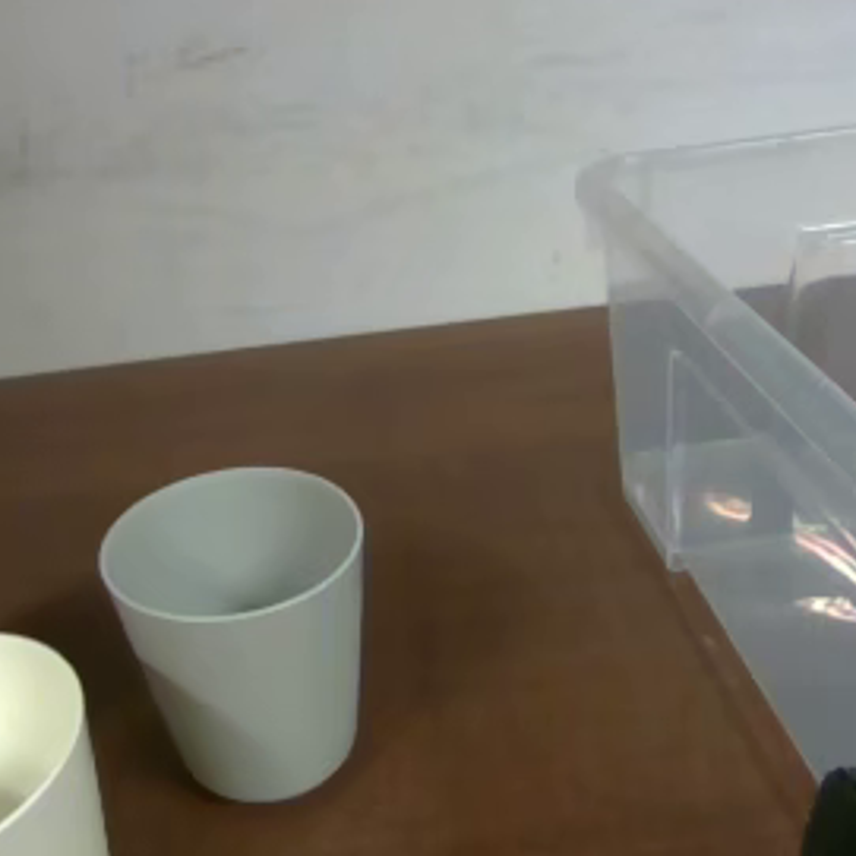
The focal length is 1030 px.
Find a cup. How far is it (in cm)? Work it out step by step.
Pixel: (235, 554)
Endpoints: (230, 472), (230, 797)
Apparent size = 797 − 472 = 325 px
Real size ≈ 10.0 cm
Distance = focal length × real size / apparent size = 1030 × 10.0 / 325 = 31.7 cm
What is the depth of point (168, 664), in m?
0.282
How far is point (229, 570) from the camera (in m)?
0.341
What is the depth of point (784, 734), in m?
0.319
